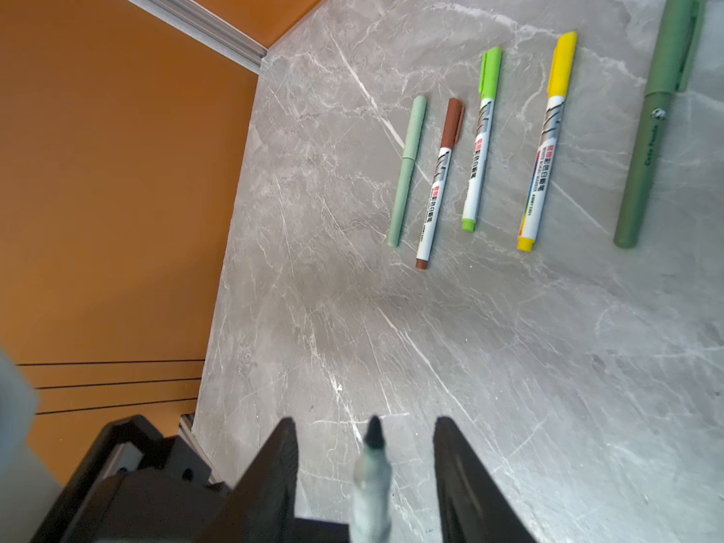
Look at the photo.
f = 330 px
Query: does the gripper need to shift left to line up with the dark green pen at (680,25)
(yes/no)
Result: No.
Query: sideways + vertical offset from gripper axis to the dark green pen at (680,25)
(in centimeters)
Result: Right: 17.2 cm, then up: 10.8 cm.
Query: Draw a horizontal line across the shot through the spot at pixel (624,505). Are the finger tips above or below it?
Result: Above.
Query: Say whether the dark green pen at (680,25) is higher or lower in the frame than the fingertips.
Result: Higher.
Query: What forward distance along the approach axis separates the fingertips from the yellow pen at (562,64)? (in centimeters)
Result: About 19.5 cm.
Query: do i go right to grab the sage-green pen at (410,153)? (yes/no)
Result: Yes.
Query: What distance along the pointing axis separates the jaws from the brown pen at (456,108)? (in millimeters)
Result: About 246 mm.
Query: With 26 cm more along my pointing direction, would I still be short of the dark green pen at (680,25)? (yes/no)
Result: No.
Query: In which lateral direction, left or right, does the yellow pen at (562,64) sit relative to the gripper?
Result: Right.
